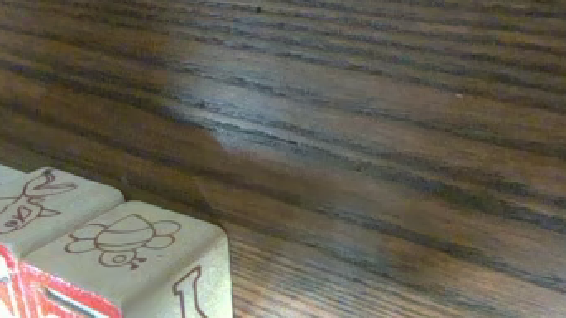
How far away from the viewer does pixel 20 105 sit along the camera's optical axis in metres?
0.14

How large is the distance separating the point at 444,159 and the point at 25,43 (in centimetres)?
10.5

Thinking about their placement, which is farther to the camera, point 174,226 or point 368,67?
point 174,226

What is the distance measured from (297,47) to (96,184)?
68 mm

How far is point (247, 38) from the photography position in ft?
0.32

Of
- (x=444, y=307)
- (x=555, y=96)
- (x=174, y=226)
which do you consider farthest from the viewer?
(x=174, y=226)

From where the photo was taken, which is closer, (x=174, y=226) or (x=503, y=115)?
(x=503, y=115)

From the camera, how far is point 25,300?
10.9 cm

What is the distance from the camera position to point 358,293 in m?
0.10

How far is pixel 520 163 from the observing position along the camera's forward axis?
8.1 cm

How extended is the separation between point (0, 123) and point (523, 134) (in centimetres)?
13.5

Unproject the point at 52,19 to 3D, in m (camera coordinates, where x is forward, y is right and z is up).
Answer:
(0.124, -0.054, 0.033)

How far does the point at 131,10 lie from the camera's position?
0.364 ft

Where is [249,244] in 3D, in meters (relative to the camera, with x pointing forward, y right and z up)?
(0.115, -0.007, -0.018)

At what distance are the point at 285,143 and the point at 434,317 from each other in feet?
0.14

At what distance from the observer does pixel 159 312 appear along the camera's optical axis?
10.1 centimetres

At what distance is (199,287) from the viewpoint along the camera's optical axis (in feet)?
0.36

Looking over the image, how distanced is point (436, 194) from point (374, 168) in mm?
11

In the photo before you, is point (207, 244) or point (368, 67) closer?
point (368, 67)

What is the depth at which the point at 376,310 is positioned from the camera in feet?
0.34

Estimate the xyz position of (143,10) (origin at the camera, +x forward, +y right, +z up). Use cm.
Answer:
(10.9, -2.9, 3.0)

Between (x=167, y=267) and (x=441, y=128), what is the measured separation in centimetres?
5.6

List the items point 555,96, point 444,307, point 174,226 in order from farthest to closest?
point 174,226
point 444,307
point 555,96
